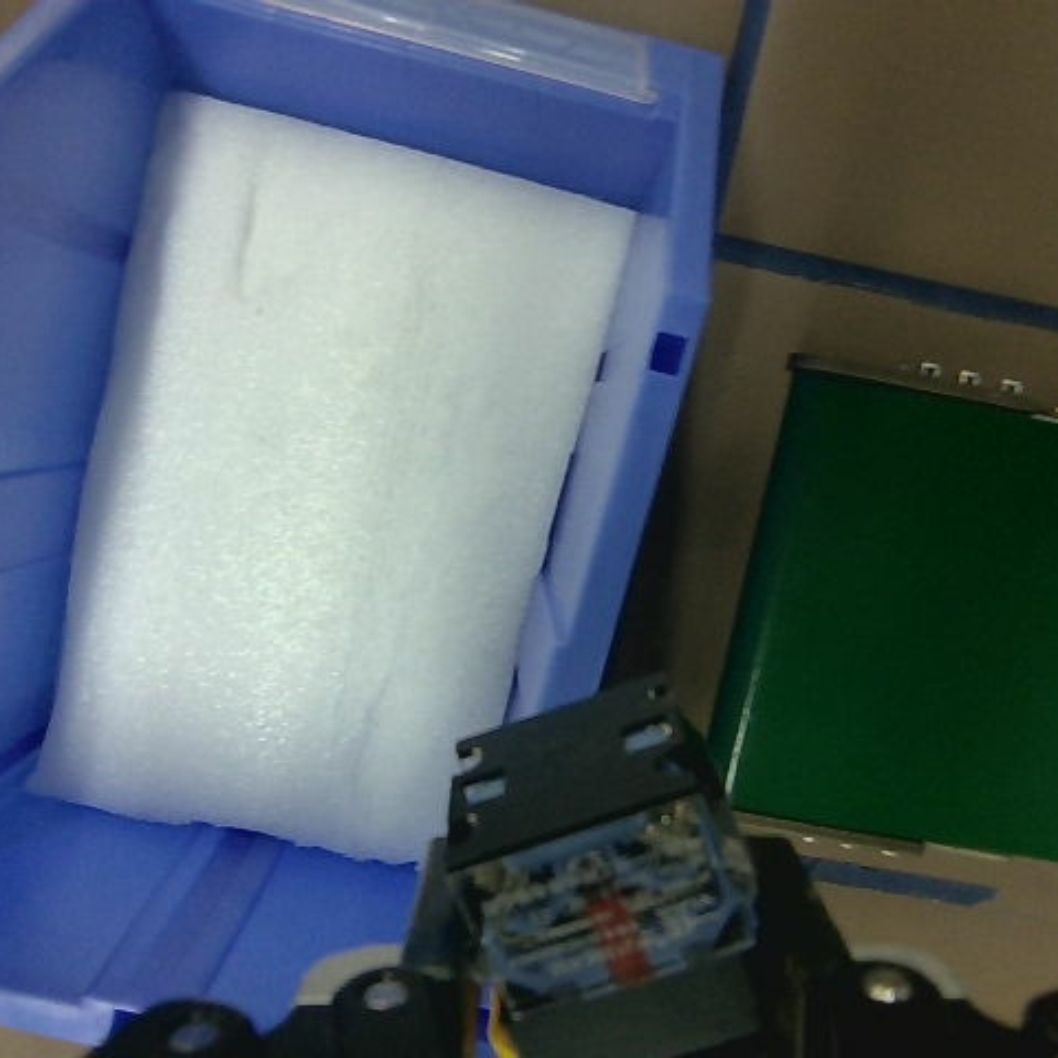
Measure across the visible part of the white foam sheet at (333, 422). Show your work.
True size ≈ 25.5 cm
Edge pixels: (233, 824), (402, 149)
Apparent size = √((402 - 233)² + (824 - 149)²) = 696 px
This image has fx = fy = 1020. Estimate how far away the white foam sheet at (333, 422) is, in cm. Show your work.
Depth = focal length · true size / apparent size = 1020 · 25.5 / 696 = 37.4 cm
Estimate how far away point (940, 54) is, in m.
0.391
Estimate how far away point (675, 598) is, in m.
0.412
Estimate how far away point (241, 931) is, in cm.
32.8
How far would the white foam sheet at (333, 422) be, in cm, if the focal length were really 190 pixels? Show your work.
Depth = focal length · true size / apparent size = 190 · 25.5 / 696 = 7.0 cm
